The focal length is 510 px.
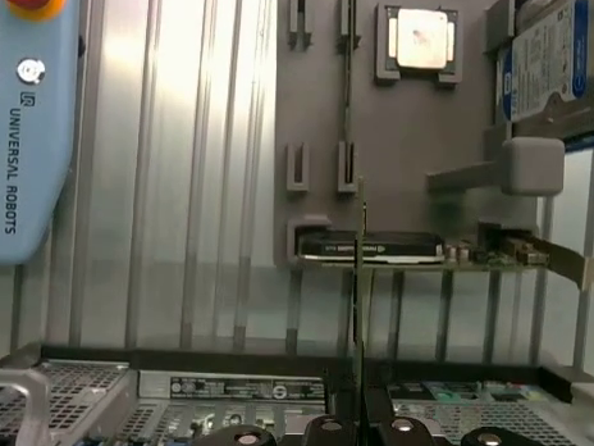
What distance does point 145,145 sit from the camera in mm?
379

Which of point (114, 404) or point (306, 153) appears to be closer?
point (114, 404)

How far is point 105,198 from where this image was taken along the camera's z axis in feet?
1.238

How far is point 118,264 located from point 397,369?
22.2 centimetres

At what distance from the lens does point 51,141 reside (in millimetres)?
333

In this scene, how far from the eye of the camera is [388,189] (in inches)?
15.00

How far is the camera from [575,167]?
0.398 m

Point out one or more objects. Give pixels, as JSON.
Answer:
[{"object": "ram", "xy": [359, 295]}]

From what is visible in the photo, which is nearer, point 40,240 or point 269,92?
point 40,240

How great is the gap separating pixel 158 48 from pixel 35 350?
0.233 m

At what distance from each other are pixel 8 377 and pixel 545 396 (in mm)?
342

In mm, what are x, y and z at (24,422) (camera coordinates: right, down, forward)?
(-127, 93, 242)

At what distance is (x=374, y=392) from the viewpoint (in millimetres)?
133

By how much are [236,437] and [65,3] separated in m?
0.323

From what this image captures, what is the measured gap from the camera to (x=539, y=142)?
24.7cm

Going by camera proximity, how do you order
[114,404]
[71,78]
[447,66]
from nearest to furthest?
[114,404]
[71,78]
[447,66]

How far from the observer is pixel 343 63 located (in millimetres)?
378

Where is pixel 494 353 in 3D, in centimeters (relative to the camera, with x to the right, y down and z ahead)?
(16.1, 10.6, 39.5)
